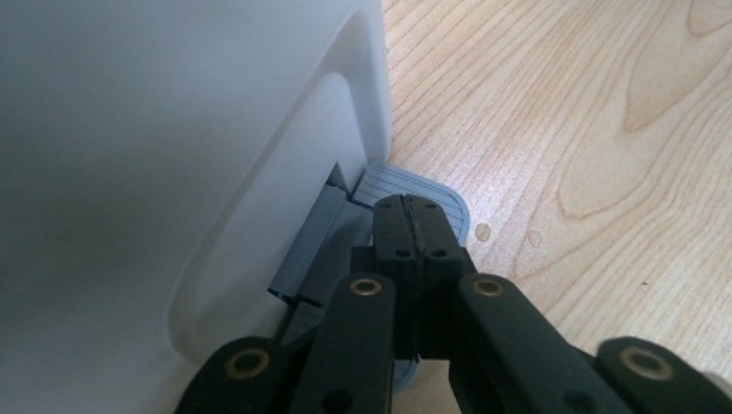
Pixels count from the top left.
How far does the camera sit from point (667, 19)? 6.1in
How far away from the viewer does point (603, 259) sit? 4.6in
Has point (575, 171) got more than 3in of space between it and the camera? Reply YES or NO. YES
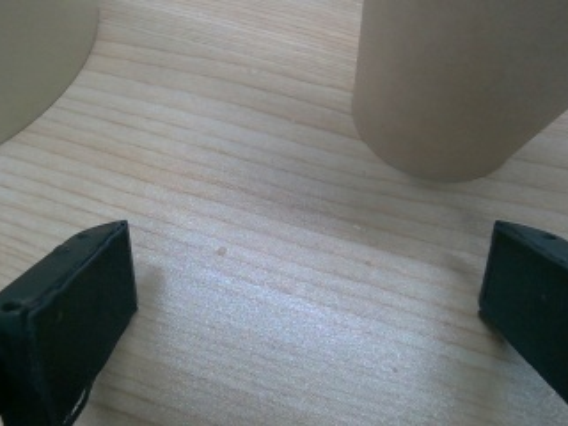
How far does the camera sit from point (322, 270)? 4.1in
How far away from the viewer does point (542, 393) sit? 3.7in
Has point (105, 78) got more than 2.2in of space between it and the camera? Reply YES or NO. YES
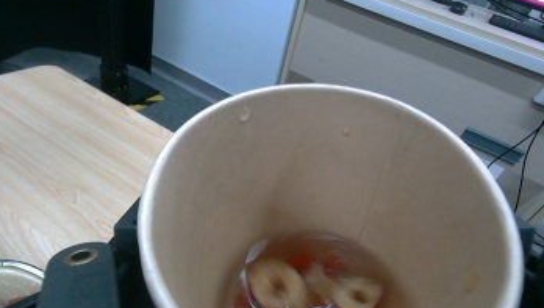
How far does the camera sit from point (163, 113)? 65.1in
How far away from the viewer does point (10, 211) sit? 14.4in
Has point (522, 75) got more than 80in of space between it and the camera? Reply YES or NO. NO
